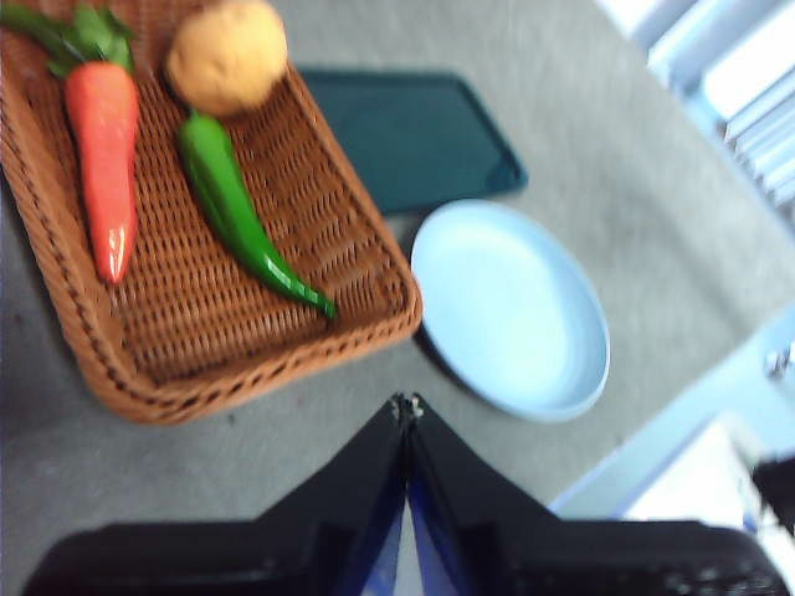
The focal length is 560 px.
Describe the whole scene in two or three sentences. A brown woven basket sits on a grey surface, holding a red pepper, a long green pepper and a lumpy yellowish item. To its right are a dark green tray and a round light blue plate. Dark gripper fingers show at the bottom, and the right side has some blurry pale blue and white structures.
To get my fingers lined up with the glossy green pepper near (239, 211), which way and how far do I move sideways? 10.5 centimeters to the left
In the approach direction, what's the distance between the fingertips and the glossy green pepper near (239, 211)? roughly 23.7 centimeters
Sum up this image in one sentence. A wrist camera view over a grey surface shows a brown woven basket of produce, with a light blue plate and a dark green tray beside it.
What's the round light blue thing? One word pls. Plate
